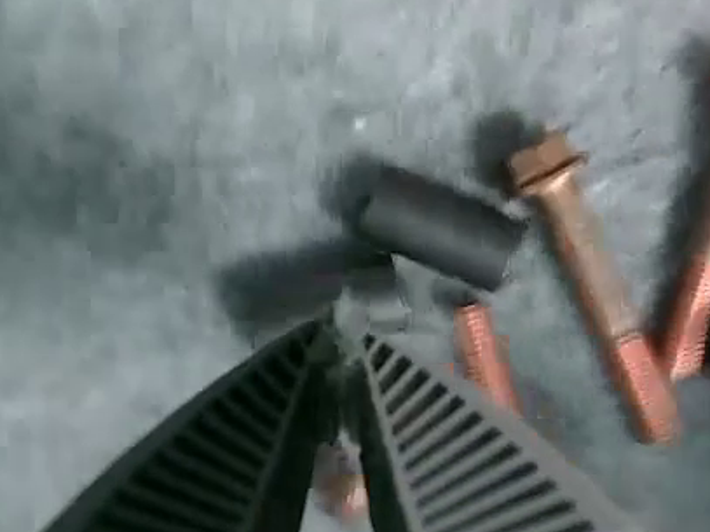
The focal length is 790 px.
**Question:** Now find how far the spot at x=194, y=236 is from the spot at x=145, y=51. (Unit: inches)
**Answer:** 1.7

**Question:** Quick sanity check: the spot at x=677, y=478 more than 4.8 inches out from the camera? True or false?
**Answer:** true

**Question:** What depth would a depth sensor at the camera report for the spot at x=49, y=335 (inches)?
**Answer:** 7.0

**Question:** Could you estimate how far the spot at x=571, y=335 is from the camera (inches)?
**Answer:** 7.1

